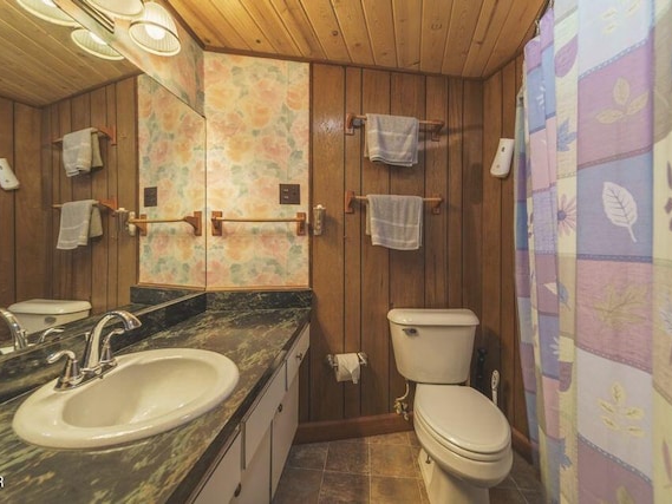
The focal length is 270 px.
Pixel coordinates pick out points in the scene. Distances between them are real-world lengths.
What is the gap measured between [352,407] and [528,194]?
1.43 metres

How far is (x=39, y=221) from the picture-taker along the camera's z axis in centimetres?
69

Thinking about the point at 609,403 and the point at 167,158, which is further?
the point at 167,158

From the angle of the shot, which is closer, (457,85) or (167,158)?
(167,158)

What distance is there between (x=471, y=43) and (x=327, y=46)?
740mm

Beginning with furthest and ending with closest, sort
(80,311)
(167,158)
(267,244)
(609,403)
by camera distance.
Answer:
1. (267,244)
2. (167,158)
3. (80,311)
4. (609,403)

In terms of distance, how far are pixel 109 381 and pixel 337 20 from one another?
5.34 ft

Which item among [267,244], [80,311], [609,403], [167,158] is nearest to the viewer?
[609,403]

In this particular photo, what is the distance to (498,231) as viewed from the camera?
1615 millimetres

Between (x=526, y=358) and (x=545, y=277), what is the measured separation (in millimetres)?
379

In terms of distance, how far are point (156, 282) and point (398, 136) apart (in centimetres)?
145

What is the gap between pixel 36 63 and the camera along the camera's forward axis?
69 cm

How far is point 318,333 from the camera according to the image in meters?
1.56

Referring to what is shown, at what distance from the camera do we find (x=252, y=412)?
2.45 feet

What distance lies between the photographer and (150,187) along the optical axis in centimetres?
112

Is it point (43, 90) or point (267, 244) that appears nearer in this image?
point (43, 90)

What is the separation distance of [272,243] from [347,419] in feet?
3.69

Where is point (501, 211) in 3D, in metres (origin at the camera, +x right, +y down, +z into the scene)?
(0.96, -0.23, 1.60)

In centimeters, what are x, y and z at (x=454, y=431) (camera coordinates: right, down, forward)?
(45, 69, 105)

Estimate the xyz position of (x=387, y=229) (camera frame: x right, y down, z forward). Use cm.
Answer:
(28, -12, 151)

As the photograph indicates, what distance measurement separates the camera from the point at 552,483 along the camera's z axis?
86 centimetres

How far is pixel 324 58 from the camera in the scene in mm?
1502

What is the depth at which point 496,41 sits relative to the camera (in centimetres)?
140
